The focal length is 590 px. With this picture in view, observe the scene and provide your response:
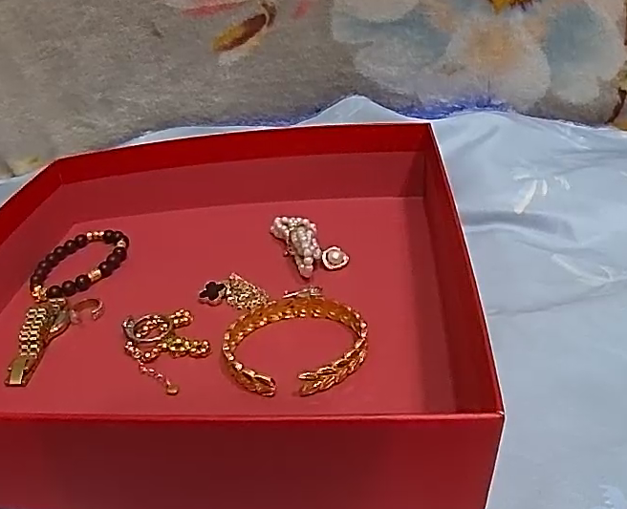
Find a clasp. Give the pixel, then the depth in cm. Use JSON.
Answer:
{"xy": [159, 340], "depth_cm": 25.4}

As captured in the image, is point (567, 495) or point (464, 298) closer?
point (567, 495)

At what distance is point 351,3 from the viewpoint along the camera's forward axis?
16.70 inches

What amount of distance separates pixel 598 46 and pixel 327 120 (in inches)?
8.76

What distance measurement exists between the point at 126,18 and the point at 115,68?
4.7 cm

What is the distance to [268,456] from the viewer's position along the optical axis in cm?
14.8

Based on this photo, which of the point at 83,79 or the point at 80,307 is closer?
the point at 80,307

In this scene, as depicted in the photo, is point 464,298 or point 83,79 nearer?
point 464,298

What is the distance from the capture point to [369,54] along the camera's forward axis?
45.0cm

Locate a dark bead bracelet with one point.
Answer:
[81, 263]

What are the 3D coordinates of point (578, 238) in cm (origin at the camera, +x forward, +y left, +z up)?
(31.1, -14.8, 1.5)

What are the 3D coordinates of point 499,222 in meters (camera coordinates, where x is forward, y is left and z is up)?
(0.331, -0.106, 0.022)

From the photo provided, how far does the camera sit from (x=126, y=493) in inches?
6.34

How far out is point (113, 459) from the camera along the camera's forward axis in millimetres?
154

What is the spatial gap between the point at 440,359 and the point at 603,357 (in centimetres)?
7.2

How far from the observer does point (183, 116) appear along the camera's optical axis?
495 mm

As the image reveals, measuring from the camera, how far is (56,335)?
0.886ft

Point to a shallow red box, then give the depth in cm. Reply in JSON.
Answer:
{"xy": [174, 458], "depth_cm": 15.1}

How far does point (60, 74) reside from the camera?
0.470m

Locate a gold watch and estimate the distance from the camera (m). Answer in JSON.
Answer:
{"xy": [36, 336], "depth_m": 0.256}

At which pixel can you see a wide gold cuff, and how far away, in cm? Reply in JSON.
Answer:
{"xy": [292, 344], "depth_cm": 24.6}

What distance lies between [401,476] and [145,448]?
0.070 m

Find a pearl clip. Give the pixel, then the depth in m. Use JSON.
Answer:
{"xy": [304, 240], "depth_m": 0.296}
